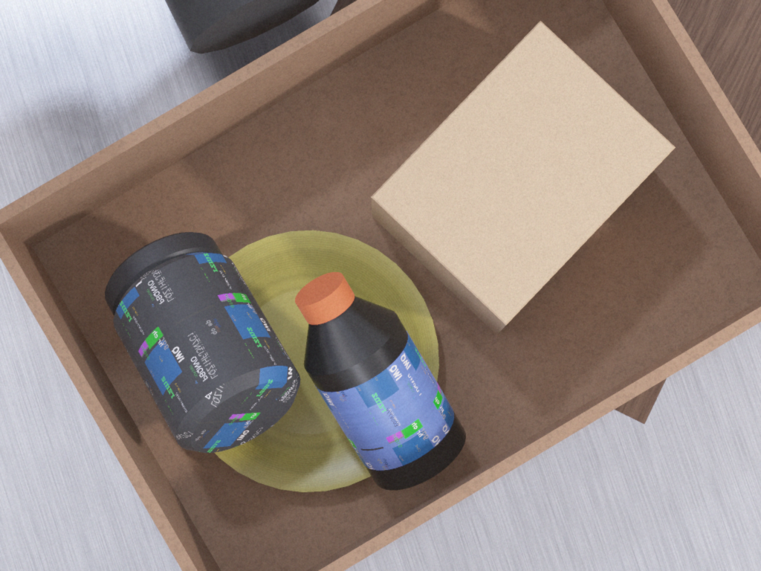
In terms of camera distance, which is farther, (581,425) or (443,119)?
(443,119)

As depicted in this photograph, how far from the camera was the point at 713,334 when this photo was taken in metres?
1.145

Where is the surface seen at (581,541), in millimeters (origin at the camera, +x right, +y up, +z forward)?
(118, -150, 1254)

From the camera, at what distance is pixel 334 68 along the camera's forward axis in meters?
1.268

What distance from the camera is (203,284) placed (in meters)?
1.171

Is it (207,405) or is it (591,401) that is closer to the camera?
(207,405)

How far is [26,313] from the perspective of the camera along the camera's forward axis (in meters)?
1.265

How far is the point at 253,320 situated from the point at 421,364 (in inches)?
3.76

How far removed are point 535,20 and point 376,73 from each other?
0.328 ft

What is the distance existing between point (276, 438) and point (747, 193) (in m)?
0.305

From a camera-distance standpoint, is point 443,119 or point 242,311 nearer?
point 242,311

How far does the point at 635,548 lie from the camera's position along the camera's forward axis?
1254 mm

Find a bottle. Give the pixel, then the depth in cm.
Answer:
(377, 385), 115.8 cm

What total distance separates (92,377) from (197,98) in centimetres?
16.4

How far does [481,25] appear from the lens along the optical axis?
1274 mm

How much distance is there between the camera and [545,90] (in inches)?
46.23

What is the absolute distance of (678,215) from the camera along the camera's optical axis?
4.151ft

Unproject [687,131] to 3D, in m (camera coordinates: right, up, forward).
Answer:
(0.180, 0.090, 1.257)
